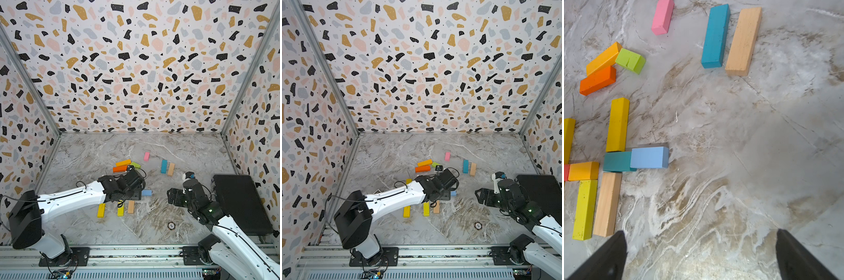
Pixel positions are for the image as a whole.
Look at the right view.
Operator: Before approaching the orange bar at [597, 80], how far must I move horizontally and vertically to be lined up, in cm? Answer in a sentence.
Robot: The offset is 21.3 cm to the left and 3.3 cm up.
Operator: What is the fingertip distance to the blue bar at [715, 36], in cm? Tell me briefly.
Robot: Around 25.6 cm to the blue bar at [715, 36].
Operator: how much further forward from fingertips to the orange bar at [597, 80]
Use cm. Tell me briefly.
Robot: 29.9 cm ahead.
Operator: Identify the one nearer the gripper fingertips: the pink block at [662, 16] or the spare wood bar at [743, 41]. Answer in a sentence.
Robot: The spare wood bar sits closer.
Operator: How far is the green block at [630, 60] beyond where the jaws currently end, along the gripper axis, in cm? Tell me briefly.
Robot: About 28.4 cm, forward only.
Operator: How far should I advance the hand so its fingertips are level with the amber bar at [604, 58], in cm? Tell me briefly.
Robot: About 32.3 cm along the axis.
